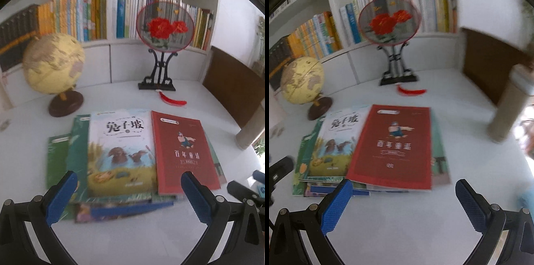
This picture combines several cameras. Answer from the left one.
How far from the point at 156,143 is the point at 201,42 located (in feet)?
1.980

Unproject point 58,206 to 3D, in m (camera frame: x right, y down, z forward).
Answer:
(-0.052, 0.052, 0.066)

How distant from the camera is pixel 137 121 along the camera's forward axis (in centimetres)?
31.3

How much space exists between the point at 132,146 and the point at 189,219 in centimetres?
20.6

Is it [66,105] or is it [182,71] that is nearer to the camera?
[66,105]

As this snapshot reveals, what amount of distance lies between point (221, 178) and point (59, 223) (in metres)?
0.393

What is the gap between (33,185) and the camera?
0.694 ft

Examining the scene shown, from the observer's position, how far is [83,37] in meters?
0.349

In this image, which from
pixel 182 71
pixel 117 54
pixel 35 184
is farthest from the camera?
pixel 182 71

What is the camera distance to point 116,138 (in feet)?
0.897

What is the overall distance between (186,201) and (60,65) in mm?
417

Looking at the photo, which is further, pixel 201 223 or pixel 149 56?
pixel 149 56

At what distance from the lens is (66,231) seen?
0.542ft

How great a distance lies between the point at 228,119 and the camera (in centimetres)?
41.4

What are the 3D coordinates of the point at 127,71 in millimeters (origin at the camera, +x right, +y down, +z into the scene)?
(-17, -256, 480)

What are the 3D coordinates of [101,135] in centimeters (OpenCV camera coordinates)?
(-6.8, 0.7, 27.5)

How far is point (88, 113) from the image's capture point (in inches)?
14.70

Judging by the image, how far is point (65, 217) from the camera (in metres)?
0.180

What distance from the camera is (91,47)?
1.178ft

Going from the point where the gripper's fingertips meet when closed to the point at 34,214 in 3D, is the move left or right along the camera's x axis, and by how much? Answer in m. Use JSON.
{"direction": "left", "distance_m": 0.053}

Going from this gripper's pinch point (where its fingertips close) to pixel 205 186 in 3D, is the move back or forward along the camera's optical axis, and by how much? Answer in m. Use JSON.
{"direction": "back", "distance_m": 0.052}

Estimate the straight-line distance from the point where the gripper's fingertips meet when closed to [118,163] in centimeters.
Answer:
11.0

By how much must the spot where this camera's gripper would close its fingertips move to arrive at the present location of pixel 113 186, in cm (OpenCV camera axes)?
(-3.0, 5.8, 7.6)

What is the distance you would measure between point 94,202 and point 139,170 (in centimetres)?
10.3

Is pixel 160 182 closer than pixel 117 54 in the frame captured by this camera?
Yes

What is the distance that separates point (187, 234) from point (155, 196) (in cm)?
12.2

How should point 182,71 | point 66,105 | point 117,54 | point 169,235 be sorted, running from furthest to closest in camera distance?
point 182,71 > point 117,54 > point 66,105 > point 169,235
